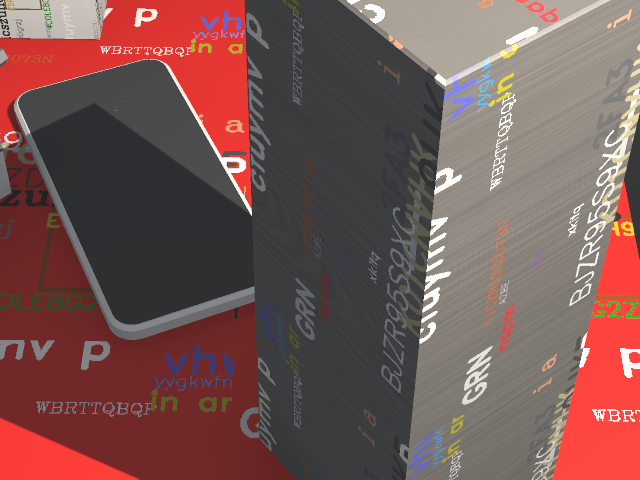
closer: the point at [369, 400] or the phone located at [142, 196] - the point at [369, 400]
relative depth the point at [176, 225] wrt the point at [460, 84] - 25 centimetres
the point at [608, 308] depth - 54 centimetres
